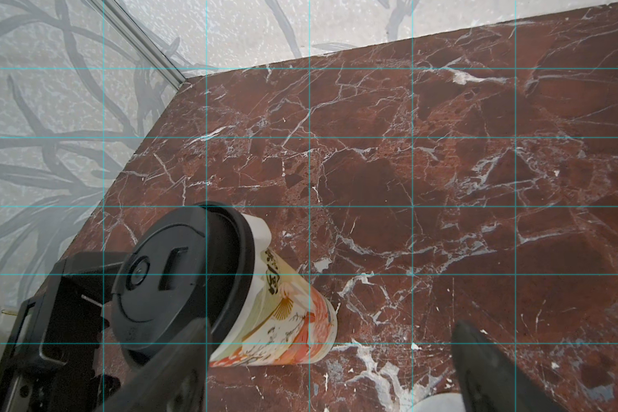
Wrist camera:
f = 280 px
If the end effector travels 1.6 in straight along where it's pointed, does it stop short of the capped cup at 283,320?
Yes.
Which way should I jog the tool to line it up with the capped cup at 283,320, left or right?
left
